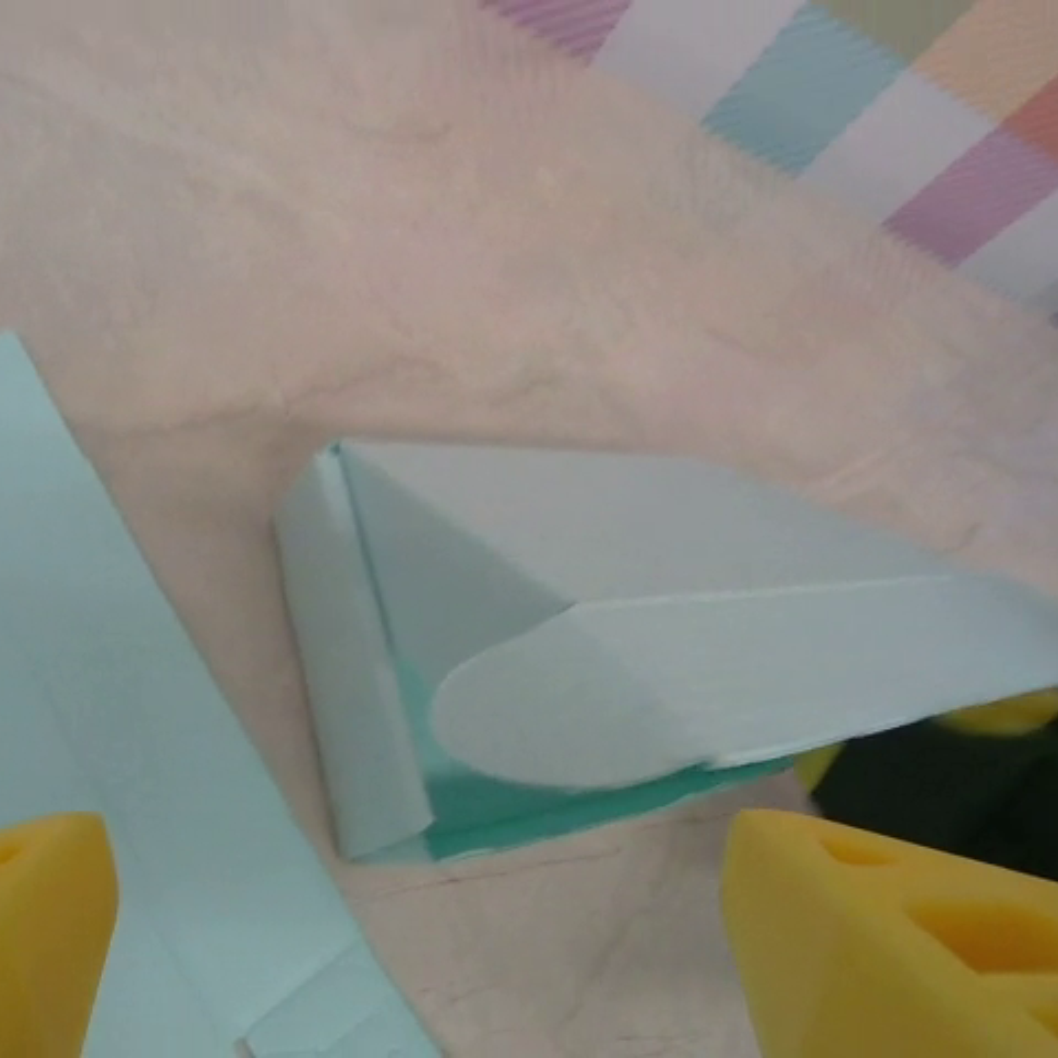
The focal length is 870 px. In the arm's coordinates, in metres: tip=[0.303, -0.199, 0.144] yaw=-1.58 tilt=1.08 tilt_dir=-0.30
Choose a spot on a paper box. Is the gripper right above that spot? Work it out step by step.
Paper box: pixel (552, 640)
Spot straight below the gripper: (130, 963)
Gap right in the picture ≈ 0.039 m
Gap up in the picture ≈ 0.043 m
Picture right, in the arm's axes = (cos(yaw), sin(yaw)) = (cos(-1.58), sin(-1.58)) = (-0.009, -1.000)
Picture up, in the arm's axes = (-sin(yaw), cos(yaw)) = (1.000, -0.009)
Move = gap right × picture right + gap up × picture up = 0.039 × (-0.009, -1.000) + 0.043 × (1.000, -0.009) = (0.043, -0.039) m
New position = tip + move = (0.303, -0.199) + (0.043, -0.039) = (0.346, -0.238) m
Distance to move = √(0.043² + (-0.039)²) = 0.058 m
Lined up (within 0.02 m)? 0.058 ≥ 0.02, so no
